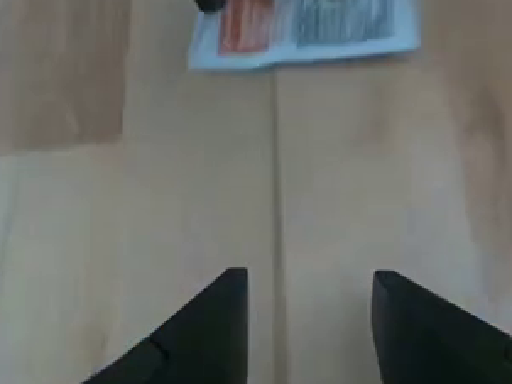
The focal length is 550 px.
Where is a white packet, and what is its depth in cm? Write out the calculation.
Pixel: (283, 24)
Edge pixels: (197, 27), (414, 3)
Size in the image = sqrt((414 - 197)^2 + (27 - 3)^2) = 218 px
Real size ≈ 6.3 cm
Distance from the camera = focal length * real size / size in the image = 550 * 6.3 / 218 = 15.9 cm
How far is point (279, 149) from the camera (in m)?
0.144
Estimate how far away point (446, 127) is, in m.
0.138
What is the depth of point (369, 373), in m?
0.121
